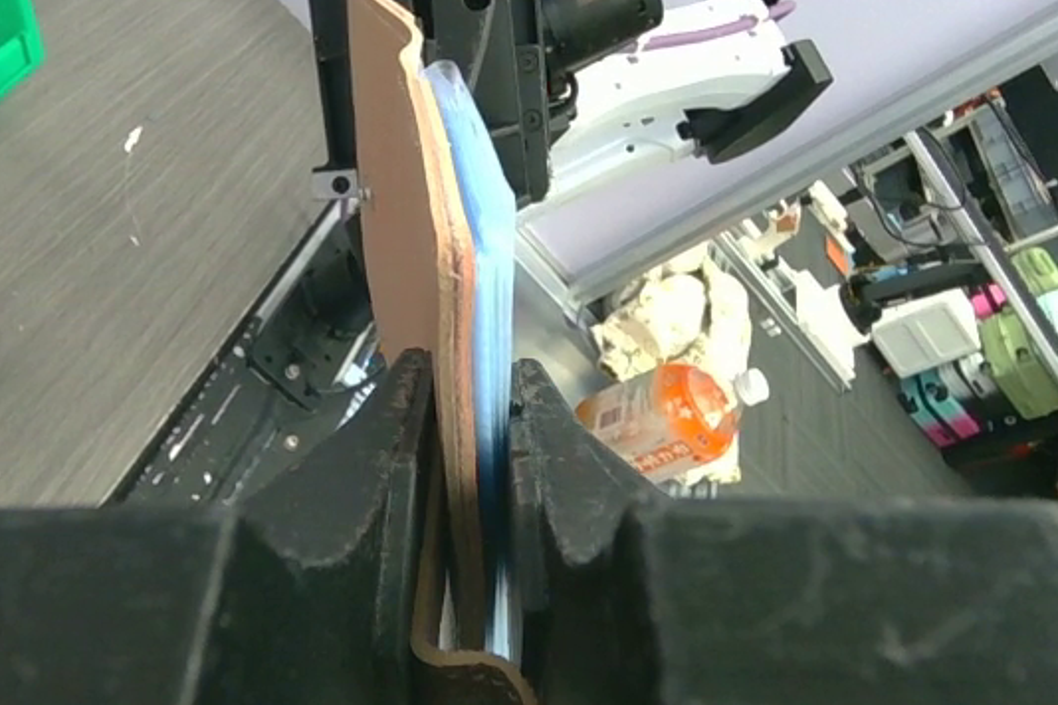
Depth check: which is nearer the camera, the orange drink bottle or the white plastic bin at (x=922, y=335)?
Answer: the orange drink bottle
